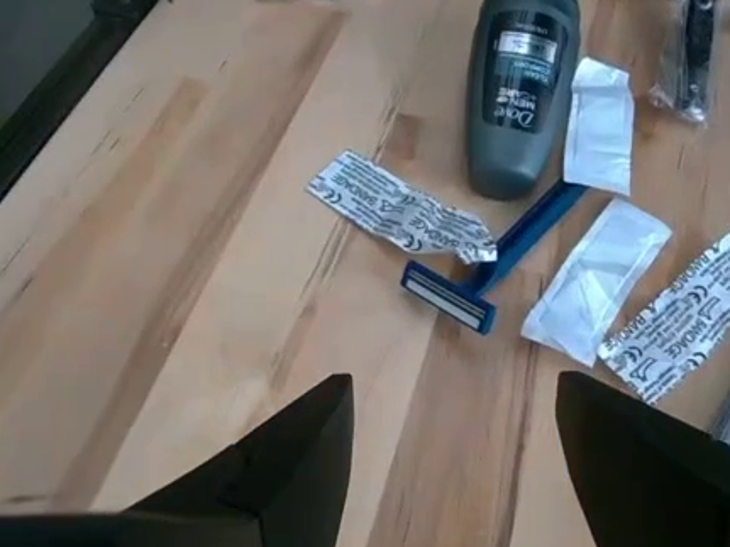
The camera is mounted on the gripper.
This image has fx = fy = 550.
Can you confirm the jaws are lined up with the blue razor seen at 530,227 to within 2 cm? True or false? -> false
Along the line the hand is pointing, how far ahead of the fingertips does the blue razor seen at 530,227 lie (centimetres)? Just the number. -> 12.0
